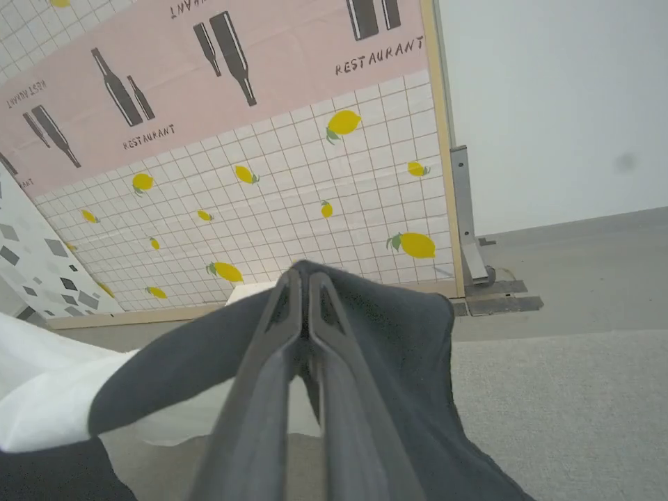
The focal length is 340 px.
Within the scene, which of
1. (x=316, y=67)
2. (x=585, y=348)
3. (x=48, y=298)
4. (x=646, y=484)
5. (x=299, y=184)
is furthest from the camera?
(x=48, y=298)

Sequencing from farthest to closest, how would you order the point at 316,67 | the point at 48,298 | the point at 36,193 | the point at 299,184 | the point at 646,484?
1. the point at 48,298
2. the point at 36,193
3. the point at 299,184
4. the point at 316,67
5. the point at 646,484

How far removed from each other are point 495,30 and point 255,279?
0.89 meters

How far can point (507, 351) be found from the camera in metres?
0.44

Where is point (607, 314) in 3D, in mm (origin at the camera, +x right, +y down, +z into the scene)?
(605, 142, 822)

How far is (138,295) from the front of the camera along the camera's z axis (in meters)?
1.23

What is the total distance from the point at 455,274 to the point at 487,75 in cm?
48.4

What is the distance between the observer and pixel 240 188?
0.89 m

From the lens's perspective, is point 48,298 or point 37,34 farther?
point 48,298

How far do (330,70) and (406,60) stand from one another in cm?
14.6

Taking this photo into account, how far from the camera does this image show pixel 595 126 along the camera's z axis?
0.87 metres

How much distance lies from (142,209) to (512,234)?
1.10 metres

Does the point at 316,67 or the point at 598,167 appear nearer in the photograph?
the point at 316,67

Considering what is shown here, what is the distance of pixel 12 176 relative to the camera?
38.21 inches

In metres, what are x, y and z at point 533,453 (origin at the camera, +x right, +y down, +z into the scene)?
(0.185, 0.189, 0.337)

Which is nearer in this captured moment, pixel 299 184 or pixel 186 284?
pixel 299 184

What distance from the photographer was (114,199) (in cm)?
96.7

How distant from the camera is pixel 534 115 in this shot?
2.854ft

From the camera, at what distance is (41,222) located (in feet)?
3.50

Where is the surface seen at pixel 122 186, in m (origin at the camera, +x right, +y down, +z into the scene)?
(-0.621, -0.190, 0.935)

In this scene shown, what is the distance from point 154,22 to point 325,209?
1.851 feet

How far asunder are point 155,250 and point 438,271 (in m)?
0.87

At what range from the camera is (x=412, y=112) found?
723 millimetres
